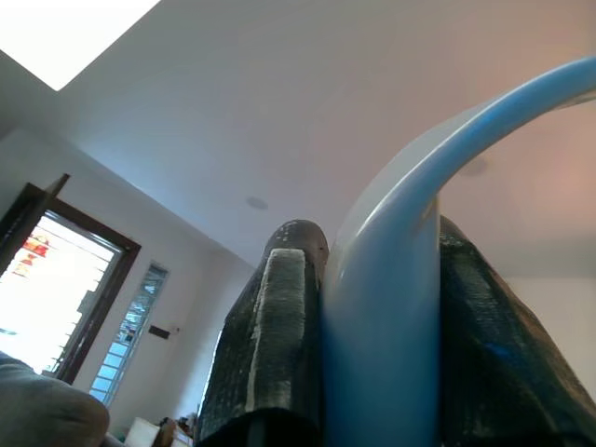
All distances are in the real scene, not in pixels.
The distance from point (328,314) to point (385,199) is 21 mm.
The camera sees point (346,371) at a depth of 61 mm.
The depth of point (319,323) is 63 mm.
